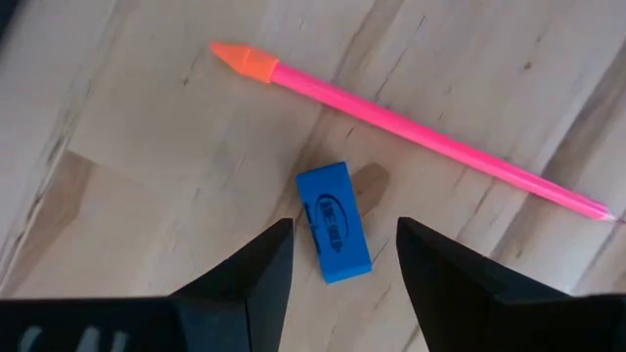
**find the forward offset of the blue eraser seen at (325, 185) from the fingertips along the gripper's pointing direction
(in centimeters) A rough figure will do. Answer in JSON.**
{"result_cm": 1}

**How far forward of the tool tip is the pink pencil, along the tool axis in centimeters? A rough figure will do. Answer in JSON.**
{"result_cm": 3}

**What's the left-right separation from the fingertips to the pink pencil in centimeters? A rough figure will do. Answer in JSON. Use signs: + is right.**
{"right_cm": -4}

